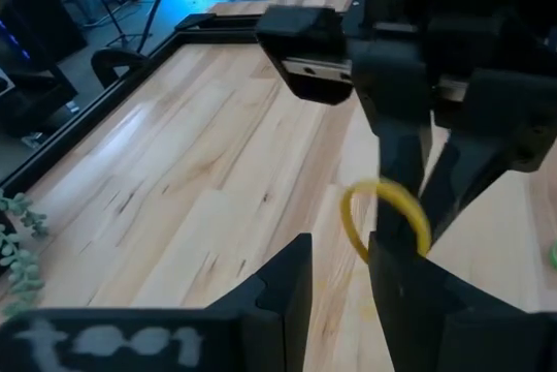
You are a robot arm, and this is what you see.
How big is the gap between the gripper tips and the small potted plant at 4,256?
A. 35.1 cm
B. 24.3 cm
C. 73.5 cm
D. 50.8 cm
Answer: A.
